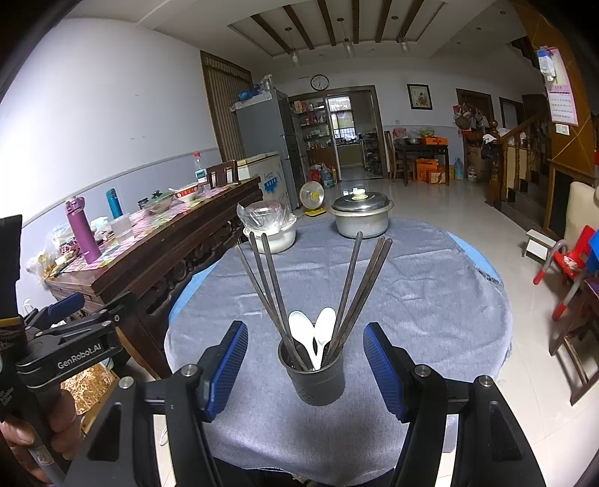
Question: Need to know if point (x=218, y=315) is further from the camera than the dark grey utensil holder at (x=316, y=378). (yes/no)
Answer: Yes.

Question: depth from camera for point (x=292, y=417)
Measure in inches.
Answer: 11 inches.

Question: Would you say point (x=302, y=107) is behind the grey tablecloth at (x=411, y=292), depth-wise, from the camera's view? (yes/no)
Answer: Yes.

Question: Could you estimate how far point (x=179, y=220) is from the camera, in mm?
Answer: 611 millimetres.

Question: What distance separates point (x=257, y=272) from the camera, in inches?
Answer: 26 inches.

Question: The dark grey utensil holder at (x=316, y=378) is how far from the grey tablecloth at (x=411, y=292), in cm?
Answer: 31 centimetres.

